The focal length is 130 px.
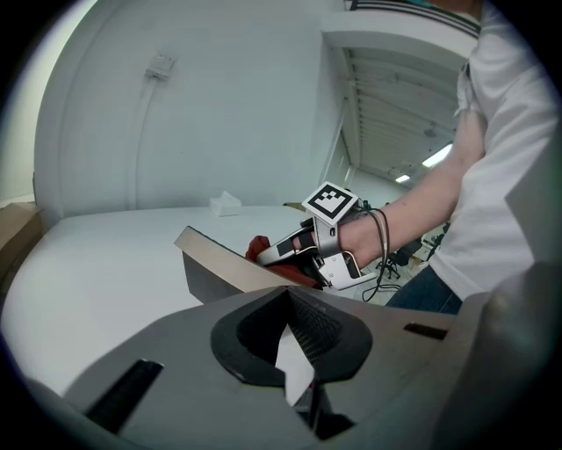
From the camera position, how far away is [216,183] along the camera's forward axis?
0.587 meters

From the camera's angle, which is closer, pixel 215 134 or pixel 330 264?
pixel 330 264

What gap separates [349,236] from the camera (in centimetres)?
17.3

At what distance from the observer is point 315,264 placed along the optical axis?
0.217 metres

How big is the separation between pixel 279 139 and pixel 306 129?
15.61 inches

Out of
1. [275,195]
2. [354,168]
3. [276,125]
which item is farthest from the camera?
[354,168]

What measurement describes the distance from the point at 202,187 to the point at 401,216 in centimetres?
67.8

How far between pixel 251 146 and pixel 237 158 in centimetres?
11.7

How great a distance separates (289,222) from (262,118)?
0.606 m

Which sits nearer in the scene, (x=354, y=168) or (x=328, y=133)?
(x=328, y=133)

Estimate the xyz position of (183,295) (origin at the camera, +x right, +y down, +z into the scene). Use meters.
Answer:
(-0.157, 0.111, 0.162)

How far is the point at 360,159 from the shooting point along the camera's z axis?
403.9cm

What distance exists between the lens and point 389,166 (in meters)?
3.451

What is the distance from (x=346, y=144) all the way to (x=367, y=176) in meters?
1.931

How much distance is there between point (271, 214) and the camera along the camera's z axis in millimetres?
663

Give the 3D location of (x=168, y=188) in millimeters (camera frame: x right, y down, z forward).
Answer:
(-447, -140, 407)

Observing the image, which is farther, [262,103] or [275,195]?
[275,195]

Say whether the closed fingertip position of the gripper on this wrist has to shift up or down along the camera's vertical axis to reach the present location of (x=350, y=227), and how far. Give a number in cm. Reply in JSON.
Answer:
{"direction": "up", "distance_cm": 5.0}

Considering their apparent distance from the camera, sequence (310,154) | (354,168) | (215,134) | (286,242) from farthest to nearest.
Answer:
(354,168) → (310,154) → (215,134) → (286,242)

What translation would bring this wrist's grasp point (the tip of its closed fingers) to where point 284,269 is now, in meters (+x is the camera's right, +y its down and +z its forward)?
(-0.006, 0.017, 0.091)

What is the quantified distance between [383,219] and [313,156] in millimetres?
1448

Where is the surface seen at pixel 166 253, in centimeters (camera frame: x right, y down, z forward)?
(-24.5, 6.1, 22.0)

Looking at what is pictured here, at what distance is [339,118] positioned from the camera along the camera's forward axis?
152.8 centimetres

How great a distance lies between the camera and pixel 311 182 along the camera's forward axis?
1603 millimetres

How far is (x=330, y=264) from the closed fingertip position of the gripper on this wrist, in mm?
82

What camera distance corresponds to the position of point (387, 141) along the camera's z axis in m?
2.307

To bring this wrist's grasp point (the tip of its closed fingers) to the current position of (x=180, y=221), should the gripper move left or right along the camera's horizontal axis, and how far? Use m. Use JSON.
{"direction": "left", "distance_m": 0.326}
